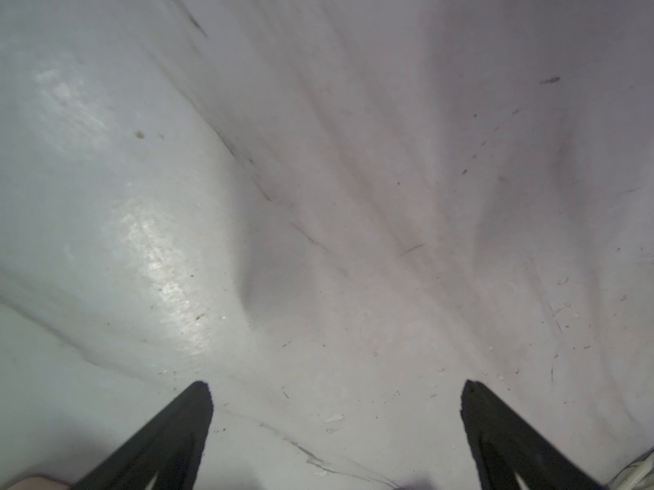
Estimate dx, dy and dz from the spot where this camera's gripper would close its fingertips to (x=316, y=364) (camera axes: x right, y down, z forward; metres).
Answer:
(-0.011, 0.005, 0.040)

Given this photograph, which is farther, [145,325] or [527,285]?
[527,285]

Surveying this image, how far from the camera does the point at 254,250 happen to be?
0.104 meters

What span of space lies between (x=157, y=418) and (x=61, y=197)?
0.223ft

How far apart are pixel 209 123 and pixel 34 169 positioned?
0.051 m

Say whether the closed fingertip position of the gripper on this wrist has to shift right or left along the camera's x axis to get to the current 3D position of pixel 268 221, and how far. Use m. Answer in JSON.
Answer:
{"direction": "left", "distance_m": 0.026}

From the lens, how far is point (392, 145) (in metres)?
0.093

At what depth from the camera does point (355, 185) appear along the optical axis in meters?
0.098

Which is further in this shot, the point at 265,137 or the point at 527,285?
the point at 527,285

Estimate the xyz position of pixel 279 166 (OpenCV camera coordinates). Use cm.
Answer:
(-1.6, -2.4, 9.2)

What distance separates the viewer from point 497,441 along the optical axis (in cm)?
7.8

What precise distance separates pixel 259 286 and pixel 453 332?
0.331 ft

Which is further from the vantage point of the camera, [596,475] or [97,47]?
[596,475]

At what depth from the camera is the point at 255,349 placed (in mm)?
126

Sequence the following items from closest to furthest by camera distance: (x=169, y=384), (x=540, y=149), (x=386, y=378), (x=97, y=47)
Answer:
1. (x=97, y=47)
2. (x=540, y=149)
3. (x=169, y=384)
4. (x=386, y=378)

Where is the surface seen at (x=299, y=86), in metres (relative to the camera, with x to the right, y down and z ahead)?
(-0.008, -0.045, 0.082)

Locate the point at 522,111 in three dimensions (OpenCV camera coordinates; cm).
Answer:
(7.0, -4.5, 9.4)

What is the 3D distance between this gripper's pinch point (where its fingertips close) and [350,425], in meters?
0.086

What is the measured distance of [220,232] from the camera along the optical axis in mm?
99

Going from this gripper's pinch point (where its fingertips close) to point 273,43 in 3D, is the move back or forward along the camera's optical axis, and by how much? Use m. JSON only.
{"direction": "back", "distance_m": 0.019}

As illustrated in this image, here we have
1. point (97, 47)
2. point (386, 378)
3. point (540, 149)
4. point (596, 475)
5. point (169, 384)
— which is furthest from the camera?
point (596, 475)

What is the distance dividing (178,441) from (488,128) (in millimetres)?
137

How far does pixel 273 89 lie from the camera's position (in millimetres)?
82

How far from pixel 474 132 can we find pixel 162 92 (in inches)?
3.94

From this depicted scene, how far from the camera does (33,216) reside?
0.292ft

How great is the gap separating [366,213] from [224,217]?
0.051m

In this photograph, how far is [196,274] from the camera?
105 mm
